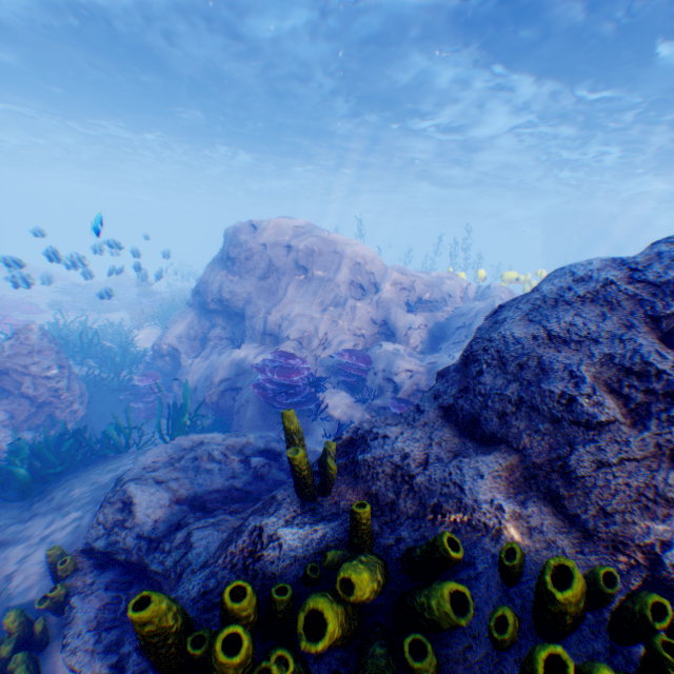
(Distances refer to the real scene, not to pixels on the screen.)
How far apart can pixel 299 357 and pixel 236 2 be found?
1295 cm

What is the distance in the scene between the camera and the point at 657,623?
1222 millimetres

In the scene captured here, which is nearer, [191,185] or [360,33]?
[360,33]

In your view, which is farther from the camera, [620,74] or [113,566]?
[620,74]

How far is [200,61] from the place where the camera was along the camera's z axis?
51.0ft

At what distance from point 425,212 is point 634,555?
5168 cm

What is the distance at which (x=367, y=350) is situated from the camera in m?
8.90

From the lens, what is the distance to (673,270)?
2.44 meters

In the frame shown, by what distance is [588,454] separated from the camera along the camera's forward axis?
205 centimetres

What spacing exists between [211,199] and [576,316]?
210 ft

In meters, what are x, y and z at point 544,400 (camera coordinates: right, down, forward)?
(1.40, 0.43, 2.27)

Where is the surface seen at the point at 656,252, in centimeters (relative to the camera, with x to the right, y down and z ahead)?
(251, -66, 264)

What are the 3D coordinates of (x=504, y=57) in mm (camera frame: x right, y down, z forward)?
(6519, -10851, 13078)

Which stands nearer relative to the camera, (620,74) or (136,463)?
(136,463)

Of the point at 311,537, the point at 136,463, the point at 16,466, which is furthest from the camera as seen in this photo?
the point at 16,466

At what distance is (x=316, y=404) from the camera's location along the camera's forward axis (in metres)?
7.13

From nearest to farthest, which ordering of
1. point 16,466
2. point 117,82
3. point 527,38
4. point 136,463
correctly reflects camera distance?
point 136,463 → point 16,466 → point 527,38 → point 117,82

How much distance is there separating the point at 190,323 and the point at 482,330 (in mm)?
10802

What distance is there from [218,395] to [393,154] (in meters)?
23.8

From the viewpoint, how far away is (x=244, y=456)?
473cm

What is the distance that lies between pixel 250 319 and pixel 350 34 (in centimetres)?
1155

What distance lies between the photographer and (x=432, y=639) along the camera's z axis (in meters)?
1.77

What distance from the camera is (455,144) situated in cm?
2234
